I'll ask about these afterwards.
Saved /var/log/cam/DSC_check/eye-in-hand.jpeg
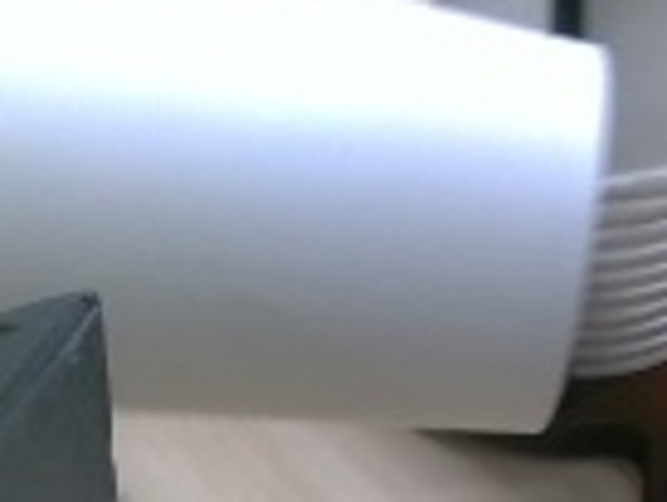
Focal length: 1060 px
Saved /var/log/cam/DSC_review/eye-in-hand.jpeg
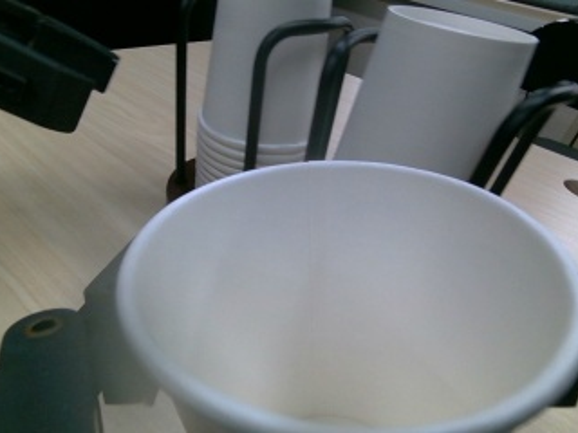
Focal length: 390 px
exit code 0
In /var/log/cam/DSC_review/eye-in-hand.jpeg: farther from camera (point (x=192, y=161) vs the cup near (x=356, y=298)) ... Point (x=192, y=161).
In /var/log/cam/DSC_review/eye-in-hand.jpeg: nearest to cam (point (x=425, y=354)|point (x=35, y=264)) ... Point (x=425, y=354).
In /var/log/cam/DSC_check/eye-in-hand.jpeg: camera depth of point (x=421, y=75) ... 13.5 cm.
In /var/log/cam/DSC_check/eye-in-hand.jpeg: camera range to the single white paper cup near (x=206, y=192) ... 13.1 cm.
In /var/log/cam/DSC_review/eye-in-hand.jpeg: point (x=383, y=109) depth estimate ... 14.8 cm.
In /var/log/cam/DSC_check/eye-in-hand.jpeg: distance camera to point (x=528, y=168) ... 13.2 cm.
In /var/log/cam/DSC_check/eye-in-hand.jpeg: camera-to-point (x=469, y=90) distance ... 13.5 cm.
